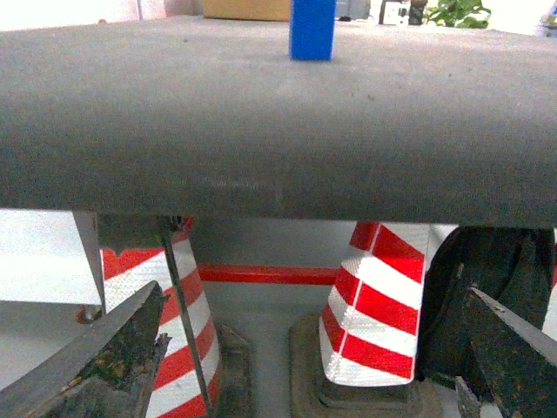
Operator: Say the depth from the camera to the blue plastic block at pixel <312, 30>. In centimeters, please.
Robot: 36
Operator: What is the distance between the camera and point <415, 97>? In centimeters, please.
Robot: 25
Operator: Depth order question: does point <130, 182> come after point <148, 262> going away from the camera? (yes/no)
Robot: No.
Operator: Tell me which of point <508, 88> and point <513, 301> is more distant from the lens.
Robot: point <513, 301>
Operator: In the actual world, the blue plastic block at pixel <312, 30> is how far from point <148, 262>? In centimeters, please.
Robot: 36
